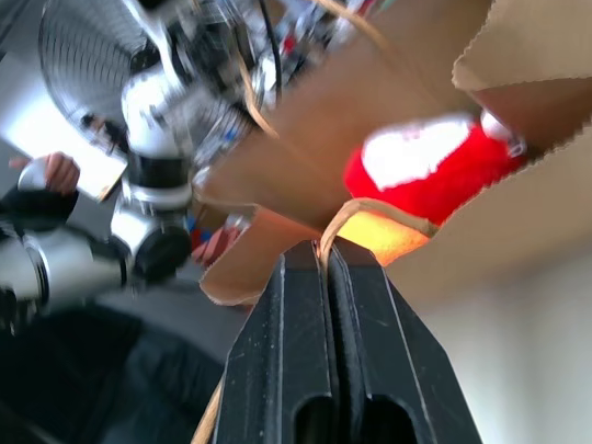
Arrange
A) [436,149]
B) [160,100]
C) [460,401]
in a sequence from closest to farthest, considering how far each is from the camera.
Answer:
1. [460,401]
2. [436,149]
3. [160,100]

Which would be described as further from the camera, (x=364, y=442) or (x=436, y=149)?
(x=436, y=149)

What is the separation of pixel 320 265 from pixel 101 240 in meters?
0.404

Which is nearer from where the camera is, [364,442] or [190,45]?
[364,442]

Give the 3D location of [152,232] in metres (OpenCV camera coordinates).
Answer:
(-0.141, 0.010, 0.431)

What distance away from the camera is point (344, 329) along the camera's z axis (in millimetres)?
67

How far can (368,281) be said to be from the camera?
7.3 cm

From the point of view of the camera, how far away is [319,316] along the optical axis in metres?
0.066

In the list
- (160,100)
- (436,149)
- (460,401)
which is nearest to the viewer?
(460,401)

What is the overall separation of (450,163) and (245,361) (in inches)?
7.80

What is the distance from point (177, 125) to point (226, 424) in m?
0.346

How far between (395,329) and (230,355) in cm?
2.5

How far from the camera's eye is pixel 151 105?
1.175 feet

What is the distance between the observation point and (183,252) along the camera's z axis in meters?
0.454

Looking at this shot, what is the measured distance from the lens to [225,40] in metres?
0.294

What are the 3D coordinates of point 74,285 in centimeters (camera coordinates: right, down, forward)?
(-20.5, 5.8, 40.1)

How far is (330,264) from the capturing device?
0.270 feet

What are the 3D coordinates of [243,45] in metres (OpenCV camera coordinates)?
(-0.036, -0.124, 0.301)

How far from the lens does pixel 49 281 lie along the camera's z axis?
378 millimetres

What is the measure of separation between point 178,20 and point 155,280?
0.270 meters

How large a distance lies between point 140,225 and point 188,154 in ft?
0.291

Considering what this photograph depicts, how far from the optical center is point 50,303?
0.390m

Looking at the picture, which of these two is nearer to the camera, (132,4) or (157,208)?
(132,4)
